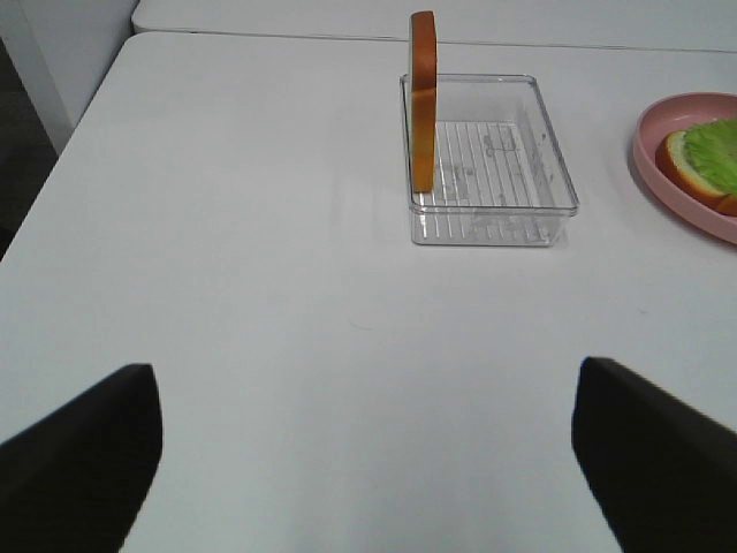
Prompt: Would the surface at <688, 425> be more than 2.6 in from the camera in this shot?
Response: yes

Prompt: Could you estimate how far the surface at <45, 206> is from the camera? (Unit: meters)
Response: 0.492 m

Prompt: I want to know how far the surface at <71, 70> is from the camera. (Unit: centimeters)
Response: 55.9 cm

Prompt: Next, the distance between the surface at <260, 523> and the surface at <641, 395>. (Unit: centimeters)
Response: 28.8 cm

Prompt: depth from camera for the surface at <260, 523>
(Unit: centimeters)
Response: 33.0 cm

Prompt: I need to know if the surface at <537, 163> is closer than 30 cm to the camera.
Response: no

